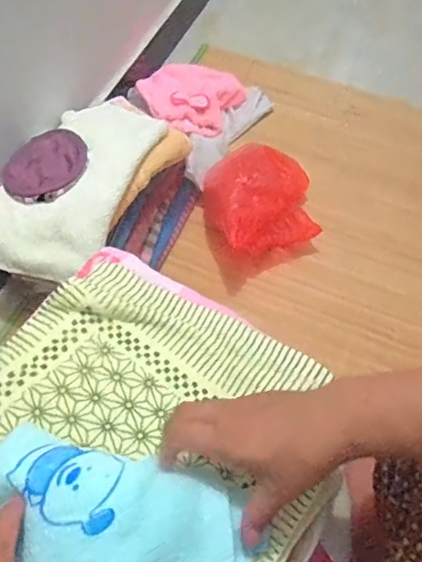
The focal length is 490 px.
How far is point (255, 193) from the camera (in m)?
0.837
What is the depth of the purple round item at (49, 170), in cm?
77.2
